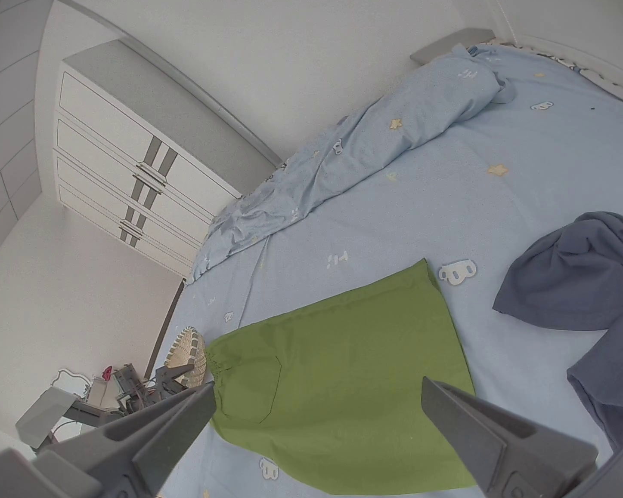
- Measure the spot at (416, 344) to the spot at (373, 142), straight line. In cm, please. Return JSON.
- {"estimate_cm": 47.8}
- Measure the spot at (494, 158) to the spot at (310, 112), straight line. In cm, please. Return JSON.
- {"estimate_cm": 135.6}
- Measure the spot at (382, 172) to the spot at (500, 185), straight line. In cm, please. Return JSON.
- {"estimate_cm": 27.8}
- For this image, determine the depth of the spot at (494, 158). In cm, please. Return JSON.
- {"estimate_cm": 31.2}
